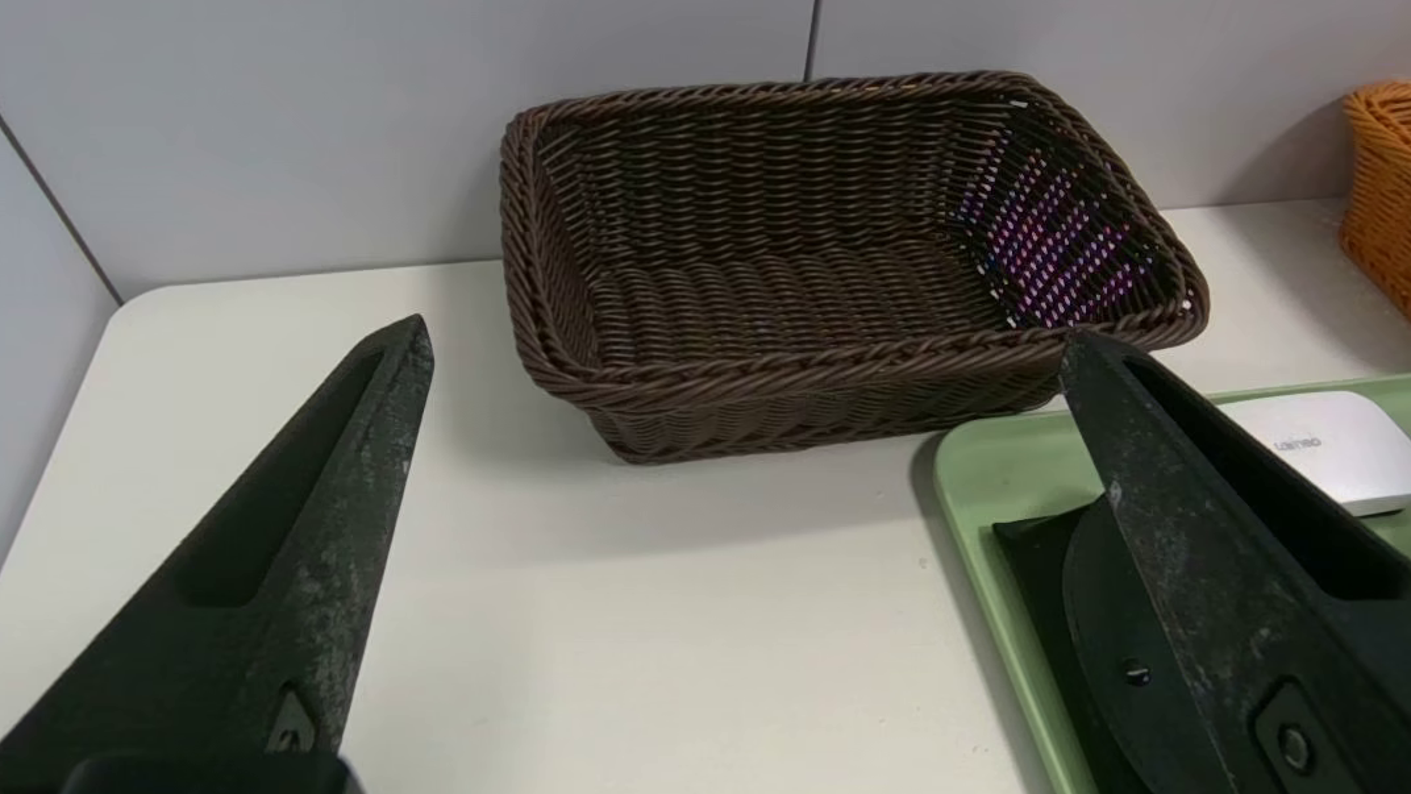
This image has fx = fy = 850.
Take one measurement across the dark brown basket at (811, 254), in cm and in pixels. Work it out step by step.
Real size: about 29.8 cm
Edges: (507, 290), (1166, 226)
Size in pixels = sqrt((1166 - 507)^2 + (290 - 226)^2) = 662 px
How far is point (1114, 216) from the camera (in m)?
0.406
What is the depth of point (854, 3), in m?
0.428
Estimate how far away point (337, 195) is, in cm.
46.7
